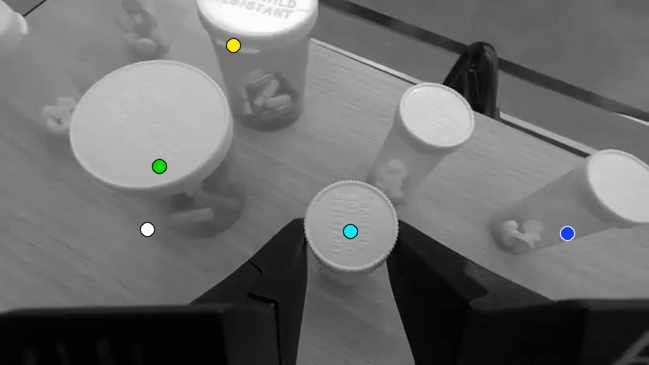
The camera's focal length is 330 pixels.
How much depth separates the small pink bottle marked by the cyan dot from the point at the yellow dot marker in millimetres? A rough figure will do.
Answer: 24
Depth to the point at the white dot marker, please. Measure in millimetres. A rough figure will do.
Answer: 147
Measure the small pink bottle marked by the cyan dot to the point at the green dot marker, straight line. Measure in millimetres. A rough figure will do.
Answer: 55
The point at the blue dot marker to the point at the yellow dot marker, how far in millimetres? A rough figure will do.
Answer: 145
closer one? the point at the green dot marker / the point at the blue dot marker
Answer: point at the green dot marker
